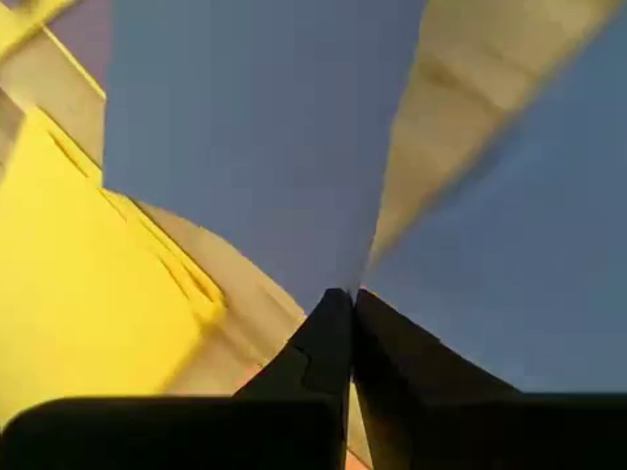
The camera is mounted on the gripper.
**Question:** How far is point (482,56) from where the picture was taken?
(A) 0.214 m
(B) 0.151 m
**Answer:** (A) 0.214 m

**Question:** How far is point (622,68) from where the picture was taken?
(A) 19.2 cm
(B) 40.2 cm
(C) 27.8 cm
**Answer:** (A) 19.2 cm

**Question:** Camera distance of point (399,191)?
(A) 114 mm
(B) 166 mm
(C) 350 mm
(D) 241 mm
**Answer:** (D) 241 mm

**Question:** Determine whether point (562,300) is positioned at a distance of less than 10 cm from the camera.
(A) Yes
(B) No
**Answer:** (B) No

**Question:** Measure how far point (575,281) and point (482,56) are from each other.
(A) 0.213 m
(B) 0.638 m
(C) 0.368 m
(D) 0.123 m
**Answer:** (D) 0.123 m

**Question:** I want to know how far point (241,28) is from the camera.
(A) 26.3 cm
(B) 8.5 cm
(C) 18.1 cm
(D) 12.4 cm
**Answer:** (A) 26.3 cm

